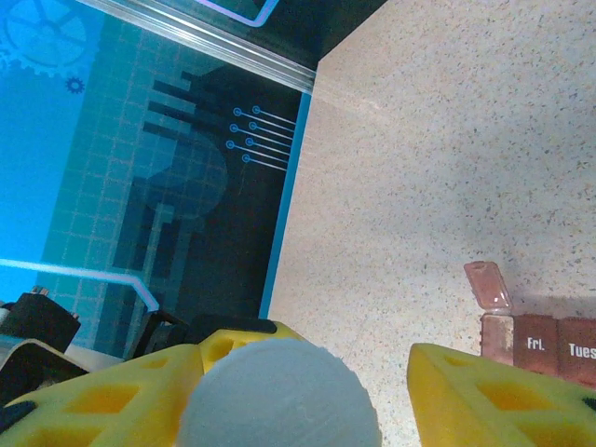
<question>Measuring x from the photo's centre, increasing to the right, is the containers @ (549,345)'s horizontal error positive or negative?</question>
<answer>positive</answer>
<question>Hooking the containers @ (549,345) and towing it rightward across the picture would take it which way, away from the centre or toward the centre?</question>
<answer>away from the centre</answer>
